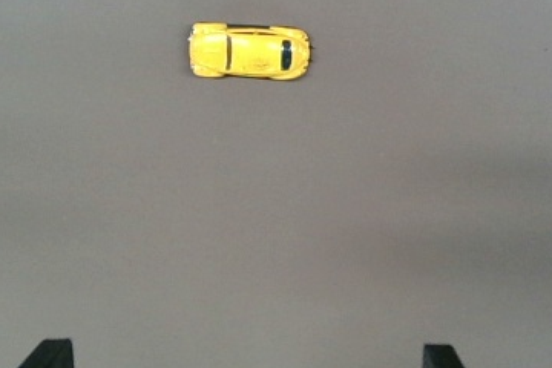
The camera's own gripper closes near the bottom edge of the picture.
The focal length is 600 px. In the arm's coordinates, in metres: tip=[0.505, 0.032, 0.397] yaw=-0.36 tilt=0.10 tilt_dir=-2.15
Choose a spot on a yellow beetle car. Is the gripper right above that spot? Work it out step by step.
Yellow beetle car: pixel (224, 49)
Where the gripper would land: (285, 114)
Offset right in the image: about -0.050 m
Offset up in the image: about 0.061 m
Image right, in the arm's axes = (cos(yaw), sin(yaw)) = (cos(-0.36), sin(-0.36)) = (0.936, -0.352)
Image up, in the arm's axes = (-sin(yaw), cos(yaw)) = (0.352, 0.936)
Move = offset right * image right + offset up * image up = -0.050 * (0.936, -0.352) + 0.061 * (0.352, 0.936) = (-0.025, 0.075) m
Target = tip + move = (0.505, 0.032) + (-0.025, 0.075) = (0.480, 0.107) m
Length of the move = sqrt((-0.025)^2 + 0.075^2) = 0.079 m
Lined up (within 0.02 m)? 0.079 >= 0.02, so no
